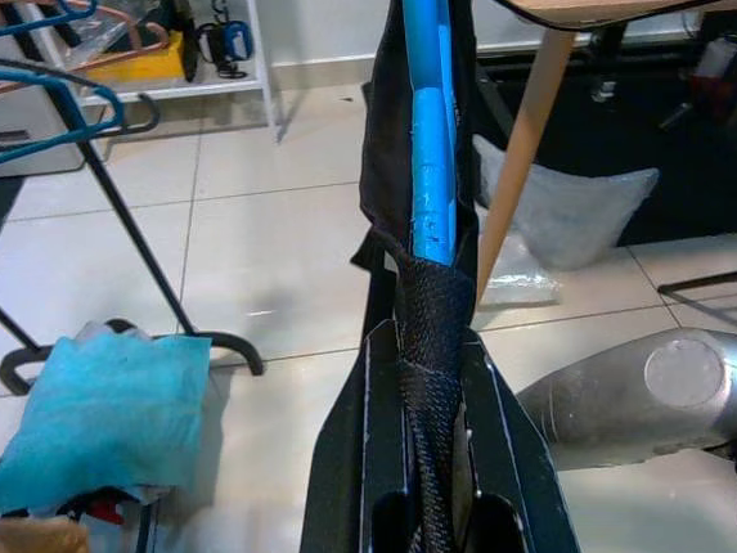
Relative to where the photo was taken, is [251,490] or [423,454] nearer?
[423,454]

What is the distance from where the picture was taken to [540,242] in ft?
3.926

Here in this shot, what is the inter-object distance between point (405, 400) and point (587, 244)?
120.9 cm

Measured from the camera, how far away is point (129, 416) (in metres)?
0.799

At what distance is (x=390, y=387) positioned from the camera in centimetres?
8.0

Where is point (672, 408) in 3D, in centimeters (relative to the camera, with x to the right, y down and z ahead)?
(20.1, 8.7, 33.9)

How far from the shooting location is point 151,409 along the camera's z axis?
0.818 meters

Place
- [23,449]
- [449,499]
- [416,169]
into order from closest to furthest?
[449,499]
[416,169]
[23,449]

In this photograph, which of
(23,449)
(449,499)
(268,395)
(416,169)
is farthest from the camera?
(268,395)

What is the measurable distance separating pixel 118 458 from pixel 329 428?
804 millimetres

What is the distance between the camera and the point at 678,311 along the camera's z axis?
1146 mm

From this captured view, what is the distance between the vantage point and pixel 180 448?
2.685ft

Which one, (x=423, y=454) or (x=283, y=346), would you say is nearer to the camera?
(x=423, y=454)

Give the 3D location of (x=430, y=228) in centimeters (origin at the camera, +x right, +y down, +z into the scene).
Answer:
(1.1, -0.9, 9.4)

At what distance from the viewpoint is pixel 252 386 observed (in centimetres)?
103.3

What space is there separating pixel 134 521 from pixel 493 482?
95.6cm

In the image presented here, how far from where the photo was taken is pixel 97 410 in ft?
2.576

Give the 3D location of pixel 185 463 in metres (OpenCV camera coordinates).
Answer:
(-0.285, 0.291, 0.815)

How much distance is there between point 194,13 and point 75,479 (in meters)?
1.224

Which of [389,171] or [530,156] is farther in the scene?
[530,156]

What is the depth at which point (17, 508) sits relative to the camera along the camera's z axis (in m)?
0.718

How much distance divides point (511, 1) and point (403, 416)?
2.121ft

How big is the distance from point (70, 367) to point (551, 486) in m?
0.904
